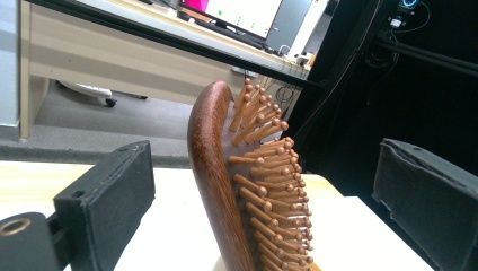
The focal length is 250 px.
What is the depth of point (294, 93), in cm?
163.3
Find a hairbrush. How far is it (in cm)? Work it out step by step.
Position in the image: (246, 171)
Edge pixels: (199, 191), (300, 167)
Size in the image = sqrt((300 - 199)^2 + (191 - 167)^2) = 104 px
Real size: about 3.5 cm
Depth = focal length * real size / size in the image = 250 * 3.5 / 104 = 8.4 cm
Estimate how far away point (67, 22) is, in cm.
98.8
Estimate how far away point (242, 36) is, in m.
1.54
